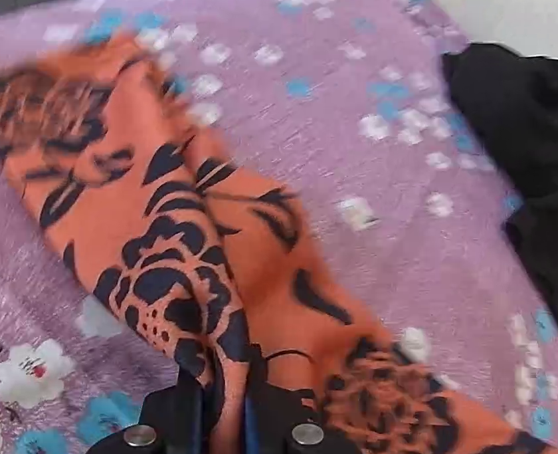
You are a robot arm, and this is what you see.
- the spot at pixel x=243, y=203 depth from viewpoint (centimetres): 16.6
- distance from camera to the spot at pixel x=420, y=238 (centimetres): 24.4
- depth of the spot at pixel x=43, y=129 (centimetres): 15.0
- nearer item, the spot at pixel x=485, y=445 vs the spot at pixel x=260, y=129: spot at pixel x=485, y=445
- viewer distance to the spot at pixel x=345, y=416 (centimetres): 14.3
